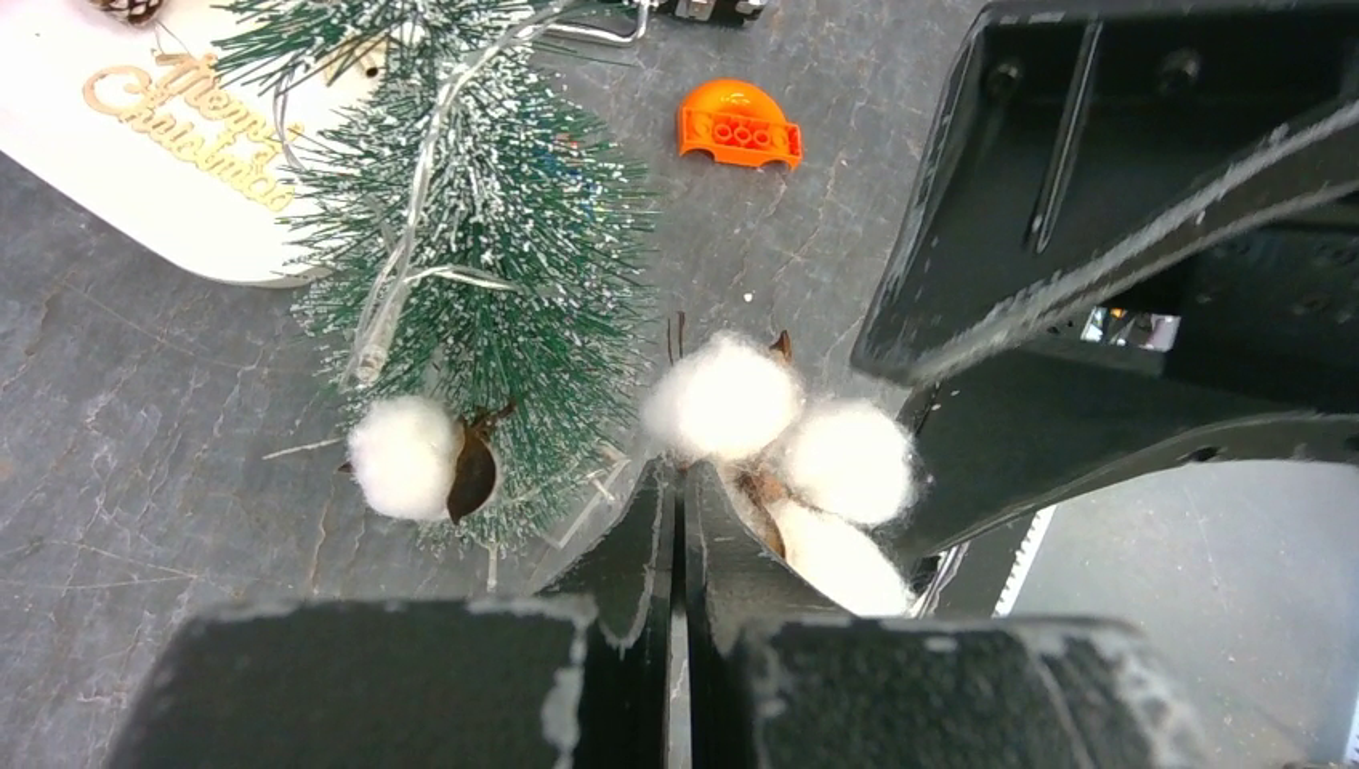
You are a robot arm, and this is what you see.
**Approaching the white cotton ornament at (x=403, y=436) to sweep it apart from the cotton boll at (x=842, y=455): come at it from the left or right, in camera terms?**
right

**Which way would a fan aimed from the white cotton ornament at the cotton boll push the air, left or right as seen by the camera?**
right

